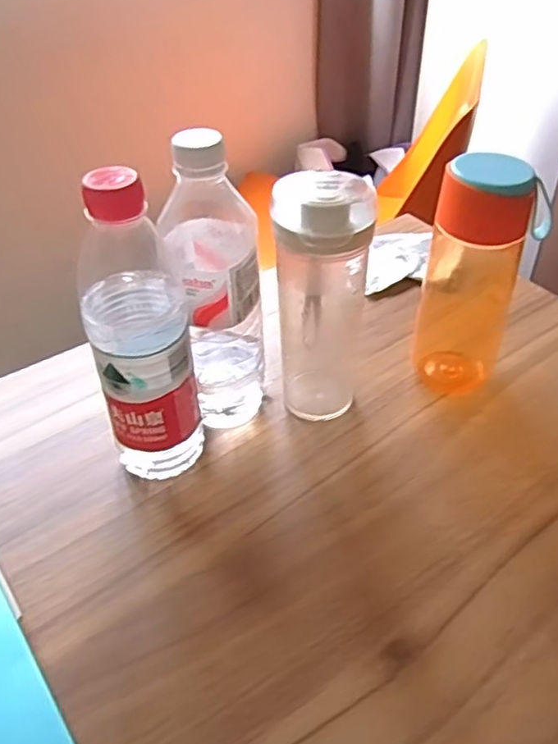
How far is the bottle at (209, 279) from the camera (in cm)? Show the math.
Edges: (181, 130), (252, 419)
True span ≈ 21.1 cm
Span in pixels = sqrt((252 - 181)^2 + (419 - 130)^2) = 298 px
Focal length ≈ 630 px
Distance = focal length * true span / span in pixels = 630 * 21.1 / 298 = 44.6 cm
